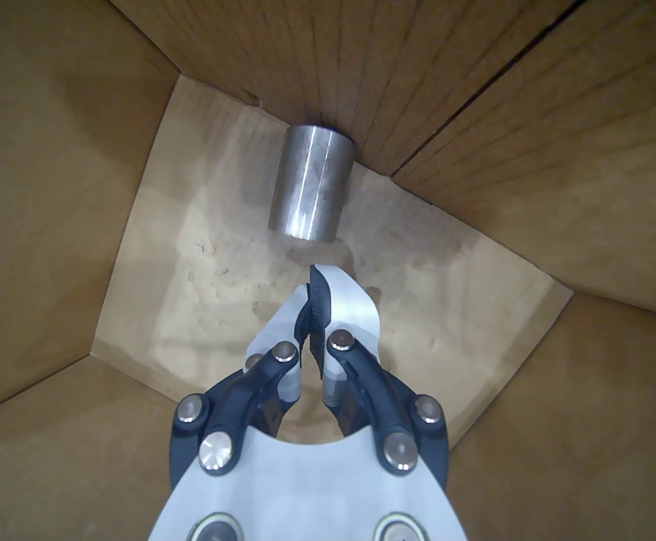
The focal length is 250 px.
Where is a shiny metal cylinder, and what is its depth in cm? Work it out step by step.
Location: (312, 189)
Edge pixels: (299, 238), (324, 127)
Apparent span = √((324 − 299)² + (238 − 127)²) = 114 px
Physical span ≈ 5.3 cm
Distance = focal length × physical span / apparent span = 250 × 5.3 / 114 = 11.6 cm
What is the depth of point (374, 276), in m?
0.16
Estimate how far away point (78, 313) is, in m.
0.16
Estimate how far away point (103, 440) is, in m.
0.14
